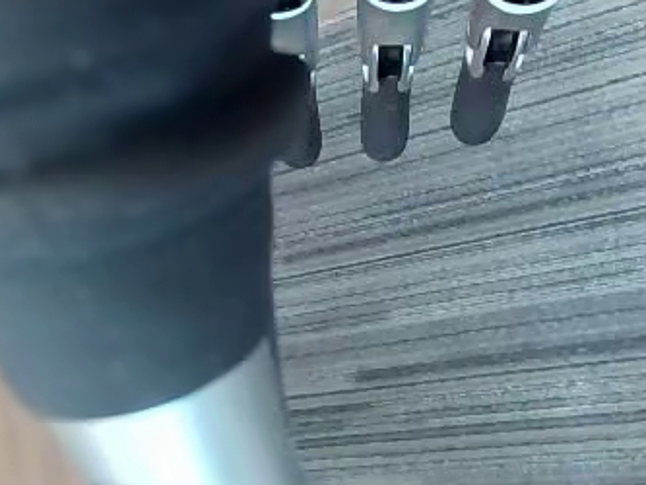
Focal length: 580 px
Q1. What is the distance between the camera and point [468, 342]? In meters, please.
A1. 0.593 m.

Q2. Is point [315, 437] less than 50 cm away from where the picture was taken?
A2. No.

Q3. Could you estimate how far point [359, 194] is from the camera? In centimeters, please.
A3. 62.9 cm.

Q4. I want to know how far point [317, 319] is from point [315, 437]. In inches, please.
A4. 5.4 in.

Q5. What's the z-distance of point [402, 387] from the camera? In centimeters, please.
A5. 61.7 cm.

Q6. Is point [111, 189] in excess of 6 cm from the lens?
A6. No.

